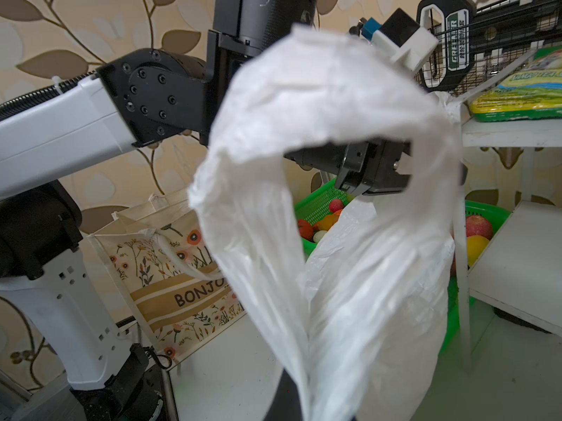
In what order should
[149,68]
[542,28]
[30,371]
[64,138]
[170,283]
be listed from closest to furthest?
[149,68]
[64,138]
[542,28]
[170,283]
[30,371]

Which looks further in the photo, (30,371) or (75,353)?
(30,371)

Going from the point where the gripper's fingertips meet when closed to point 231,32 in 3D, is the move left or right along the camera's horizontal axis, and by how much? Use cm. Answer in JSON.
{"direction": "left", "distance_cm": 4.5}

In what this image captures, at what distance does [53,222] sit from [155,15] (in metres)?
0.565

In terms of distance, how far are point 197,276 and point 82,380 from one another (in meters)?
0.185

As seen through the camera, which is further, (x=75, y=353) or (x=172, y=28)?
(x=172, y=28)

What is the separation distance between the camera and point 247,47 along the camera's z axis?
0.563 feet

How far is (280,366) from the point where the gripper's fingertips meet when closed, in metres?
0.416

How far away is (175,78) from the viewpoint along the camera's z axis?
0.177 metres

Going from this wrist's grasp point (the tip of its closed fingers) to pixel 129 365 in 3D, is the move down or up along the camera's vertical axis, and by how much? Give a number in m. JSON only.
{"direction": "down", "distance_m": 0.183}

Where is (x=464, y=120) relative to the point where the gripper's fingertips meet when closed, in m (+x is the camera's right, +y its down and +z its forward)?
(0.151, -0.122, 0.092)

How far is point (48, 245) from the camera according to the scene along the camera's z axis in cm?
30.9

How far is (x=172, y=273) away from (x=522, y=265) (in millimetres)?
561

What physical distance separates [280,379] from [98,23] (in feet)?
2.578

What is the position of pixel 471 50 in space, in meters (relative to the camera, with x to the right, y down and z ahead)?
(0.277, -0.220, 0.308)

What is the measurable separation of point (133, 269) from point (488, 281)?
566 mm

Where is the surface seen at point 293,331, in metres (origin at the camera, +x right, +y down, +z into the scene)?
(0.005, 0.035, 0.074)

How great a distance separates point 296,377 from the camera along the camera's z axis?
0.066 m

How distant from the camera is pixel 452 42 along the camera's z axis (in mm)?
320

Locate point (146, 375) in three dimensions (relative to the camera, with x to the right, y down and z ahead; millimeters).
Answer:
(-276, 324, 541)

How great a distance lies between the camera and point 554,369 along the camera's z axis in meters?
0.277

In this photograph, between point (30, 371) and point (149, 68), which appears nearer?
point (149, 68)

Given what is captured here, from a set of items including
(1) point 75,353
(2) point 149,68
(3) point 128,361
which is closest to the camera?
(2) point 149,68

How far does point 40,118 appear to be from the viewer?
0.691 ft

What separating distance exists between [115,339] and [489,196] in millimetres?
784

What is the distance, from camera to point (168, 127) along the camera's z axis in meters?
0.198

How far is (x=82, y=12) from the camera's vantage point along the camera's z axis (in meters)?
0.562
